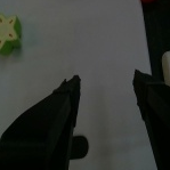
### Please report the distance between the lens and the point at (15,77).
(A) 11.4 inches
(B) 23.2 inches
A

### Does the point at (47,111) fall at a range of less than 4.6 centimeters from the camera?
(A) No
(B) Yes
A

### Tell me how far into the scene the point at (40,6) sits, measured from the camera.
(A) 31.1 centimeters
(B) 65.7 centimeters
A

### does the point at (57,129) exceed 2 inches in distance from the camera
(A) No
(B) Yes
B

